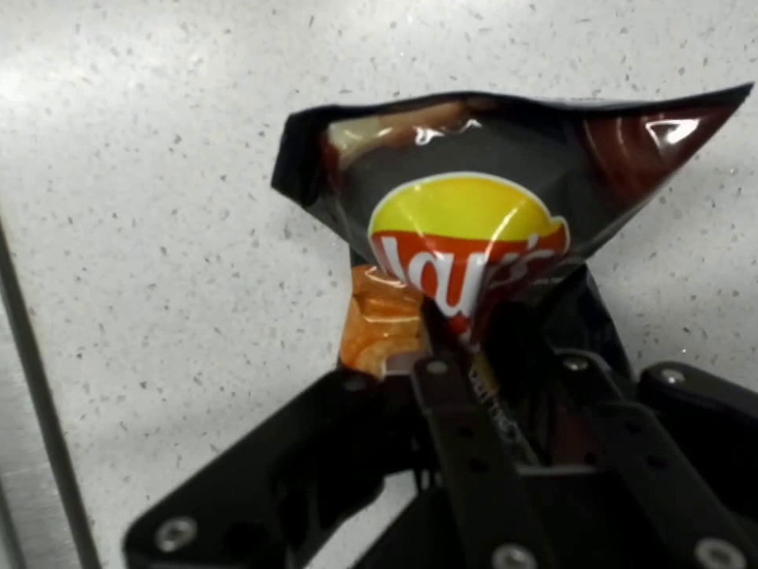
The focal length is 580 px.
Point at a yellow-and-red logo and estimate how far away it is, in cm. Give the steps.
Position in the image: (468, 235)
Endpoints: (405, 183), (520, 285)
Size in the image = √((520 − 405)² + (285 − 183)²) = 154 px
Real size ≈ 3.8 cm
Depth = focal length × real size ÷ size in the image = 580 × 3.8 ÷ 154 = 14.3 cm
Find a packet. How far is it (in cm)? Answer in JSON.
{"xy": [471, 186], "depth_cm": 13.4}
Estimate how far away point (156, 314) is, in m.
0.222
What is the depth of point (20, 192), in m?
0.217
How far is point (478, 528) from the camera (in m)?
0.073
